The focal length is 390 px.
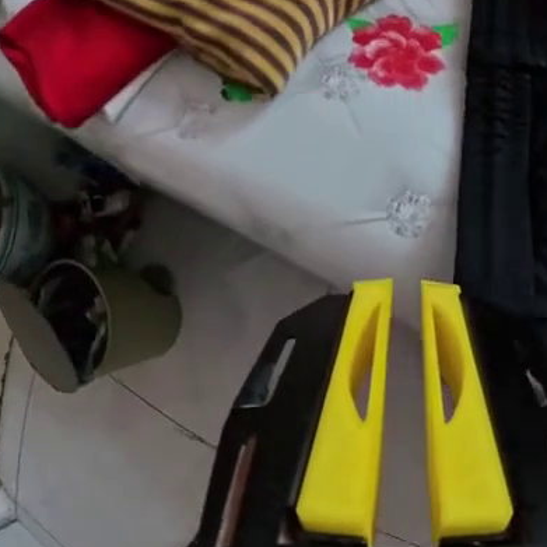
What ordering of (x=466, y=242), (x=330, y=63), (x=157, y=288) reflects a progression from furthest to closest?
(x=157, y=288) > (x=330, y=63) > (x=466, y=242)

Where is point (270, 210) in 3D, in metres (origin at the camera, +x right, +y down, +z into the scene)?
(-0.003, -0.051, 0.326)

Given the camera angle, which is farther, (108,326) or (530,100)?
(108,326)

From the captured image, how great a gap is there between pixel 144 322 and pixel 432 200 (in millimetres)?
987

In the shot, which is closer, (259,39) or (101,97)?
(259,39)

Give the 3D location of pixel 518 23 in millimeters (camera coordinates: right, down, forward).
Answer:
(199, -233, 263)

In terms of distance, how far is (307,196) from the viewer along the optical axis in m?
0.31

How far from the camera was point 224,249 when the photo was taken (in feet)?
4.29

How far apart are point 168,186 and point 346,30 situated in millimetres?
222

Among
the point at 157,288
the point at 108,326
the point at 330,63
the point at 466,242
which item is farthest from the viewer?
the point at 157,288

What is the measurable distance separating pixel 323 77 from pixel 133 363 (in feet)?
3.40

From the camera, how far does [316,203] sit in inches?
12.14

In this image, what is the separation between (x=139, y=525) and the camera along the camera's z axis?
1314 millimetres

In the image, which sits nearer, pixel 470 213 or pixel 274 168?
pixel 470 213

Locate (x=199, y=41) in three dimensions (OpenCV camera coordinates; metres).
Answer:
(-0.072, -0.186, 0.299)

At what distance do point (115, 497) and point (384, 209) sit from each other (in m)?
1.56

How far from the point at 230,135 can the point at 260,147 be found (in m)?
0.03

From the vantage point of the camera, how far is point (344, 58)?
0.32 meters

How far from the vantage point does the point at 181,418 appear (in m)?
1.30

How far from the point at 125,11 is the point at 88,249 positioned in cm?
102.5

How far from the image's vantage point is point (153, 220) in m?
1.39

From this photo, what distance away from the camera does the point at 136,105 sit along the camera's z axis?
14.45 inches

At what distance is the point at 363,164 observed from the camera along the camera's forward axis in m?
0.30
